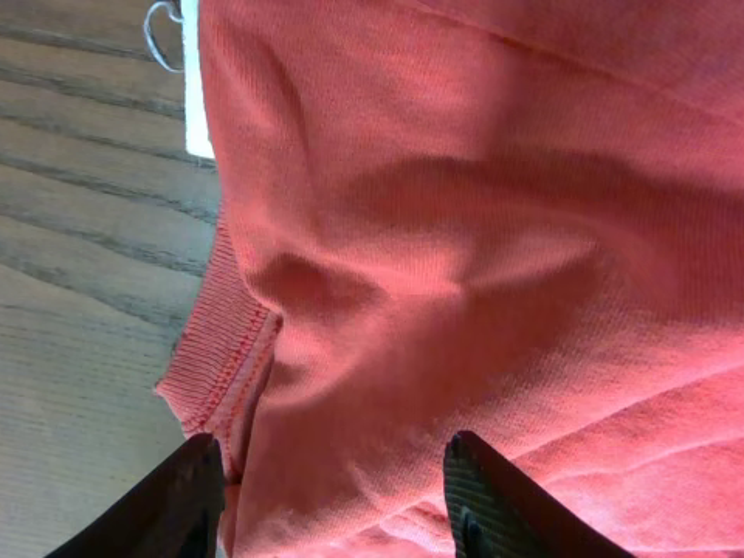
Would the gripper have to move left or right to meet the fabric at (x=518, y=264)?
Easy: right.
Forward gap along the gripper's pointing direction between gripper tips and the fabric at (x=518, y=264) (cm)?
Around 2.1 centimeters to go.
